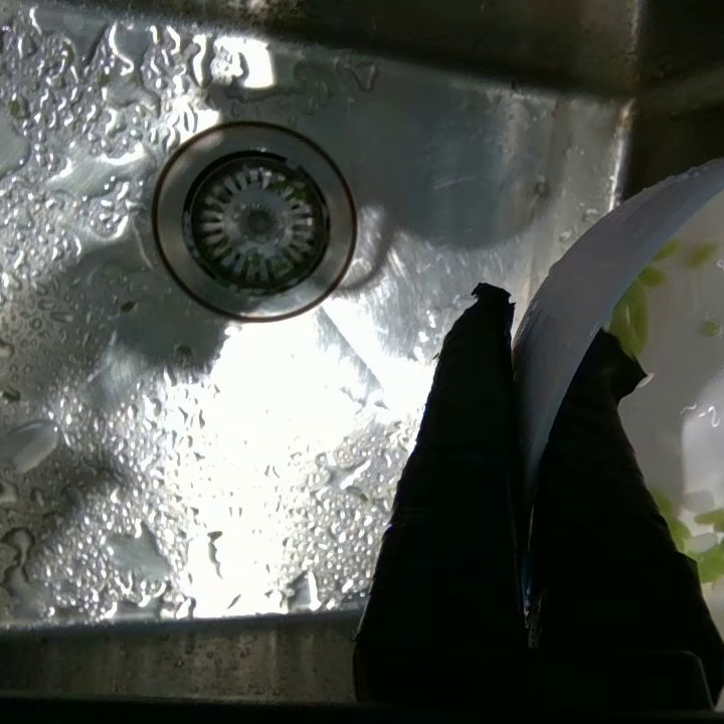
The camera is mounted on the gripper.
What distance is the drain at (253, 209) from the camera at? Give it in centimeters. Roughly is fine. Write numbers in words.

Forty centimetres.

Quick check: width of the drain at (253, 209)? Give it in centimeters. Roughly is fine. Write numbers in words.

Twelve centimetres.

